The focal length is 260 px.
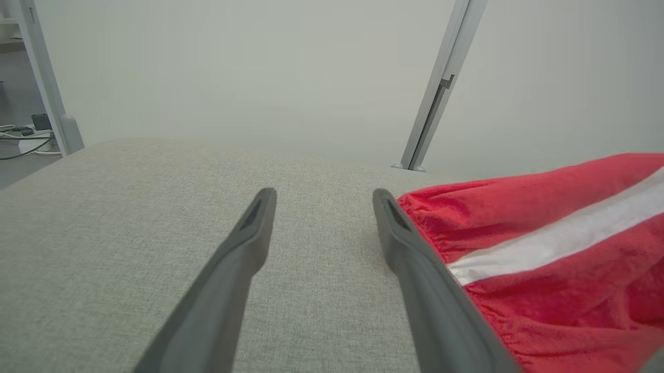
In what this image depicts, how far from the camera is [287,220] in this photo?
0.889ft

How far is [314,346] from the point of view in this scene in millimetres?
169

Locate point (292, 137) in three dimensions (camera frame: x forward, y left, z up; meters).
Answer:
(0.725, 0.109, 0.113)

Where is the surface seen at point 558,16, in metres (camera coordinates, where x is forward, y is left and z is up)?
(0.556, -0.527, 0.371)

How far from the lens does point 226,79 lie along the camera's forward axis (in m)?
0.651

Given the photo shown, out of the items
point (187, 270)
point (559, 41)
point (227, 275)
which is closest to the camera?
point (227, 275)

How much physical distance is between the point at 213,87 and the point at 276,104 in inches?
6.63

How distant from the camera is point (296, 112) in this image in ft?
2.261

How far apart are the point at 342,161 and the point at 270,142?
363 millimetres

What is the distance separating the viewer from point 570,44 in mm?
583

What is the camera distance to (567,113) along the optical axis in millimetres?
666

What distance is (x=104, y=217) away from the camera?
0.241 metres

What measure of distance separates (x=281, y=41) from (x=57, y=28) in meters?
0.577

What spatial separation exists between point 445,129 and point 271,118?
485 mm

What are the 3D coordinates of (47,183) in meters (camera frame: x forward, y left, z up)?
(0.279, 0.331, -0.008)

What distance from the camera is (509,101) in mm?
657

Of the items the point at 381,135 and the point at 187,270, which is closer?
the point at 187,270

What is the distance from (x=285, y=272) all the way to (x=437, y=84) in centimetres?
62.0

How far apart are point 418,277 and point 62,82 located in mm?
1014

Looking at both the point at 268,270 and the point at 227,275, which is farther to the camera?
the point at 268,270

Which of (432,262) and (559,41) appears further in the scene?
(559,41)

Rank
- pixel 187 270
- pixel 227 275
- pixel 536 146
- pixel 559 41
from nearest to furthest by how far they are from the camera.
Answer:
pixel 227 275
pixel 187 270
pixel 559 41
pixel 536 146

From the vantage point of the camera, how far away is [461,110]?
67.6cm
